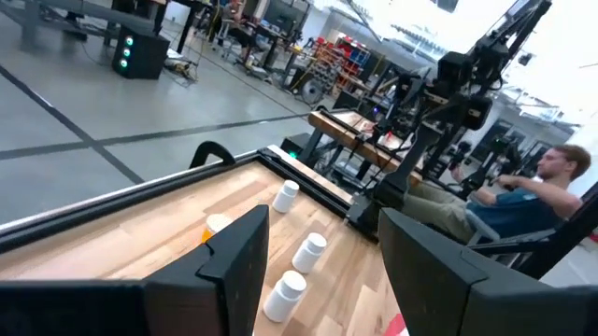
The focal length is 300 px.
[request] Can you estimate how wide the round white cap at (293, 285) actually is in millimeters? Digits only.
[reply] 34
